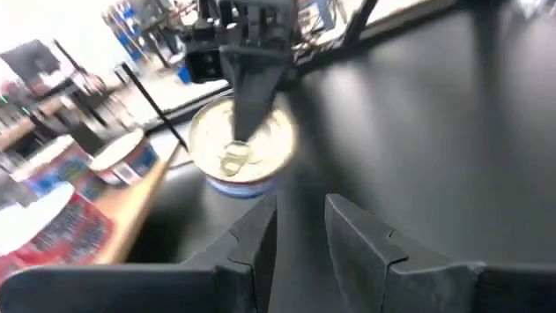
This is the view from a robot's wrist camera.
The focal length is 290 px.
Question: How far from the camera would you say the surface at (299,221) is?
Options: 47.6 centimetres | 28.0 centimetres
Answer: 28.0 centimetres

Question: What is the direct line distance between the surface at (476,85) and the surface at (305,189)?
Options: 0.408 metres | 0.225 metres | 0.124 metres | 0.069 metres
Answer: 0.225 metres

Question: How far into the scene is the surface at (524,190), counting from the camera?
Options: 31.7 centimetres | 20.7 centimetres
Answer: 20.7 centimetres

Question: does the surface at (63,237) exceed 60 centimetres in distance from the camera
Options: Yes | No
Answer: No

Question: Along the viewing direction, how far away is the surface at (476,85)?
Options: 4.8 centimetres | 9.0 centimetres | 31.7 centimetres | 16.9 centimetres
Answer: 31.7 centimetres

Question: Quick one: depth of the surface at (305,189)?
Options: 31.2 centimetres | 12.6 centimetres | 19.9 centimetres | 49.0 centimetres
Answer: 31.2 centimetres

